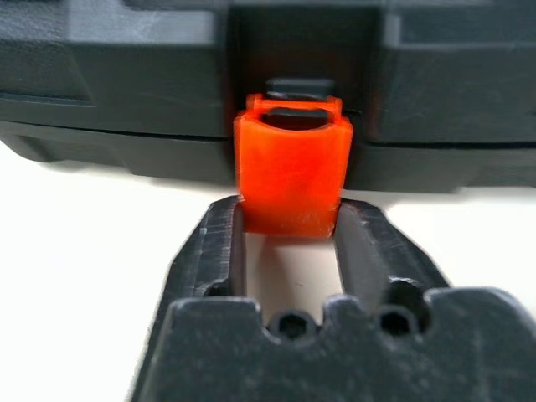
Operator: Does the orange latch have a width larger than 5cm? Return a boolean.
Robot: False
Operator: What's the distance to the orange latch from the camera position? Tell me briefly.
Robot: Depth: 8.4cm.
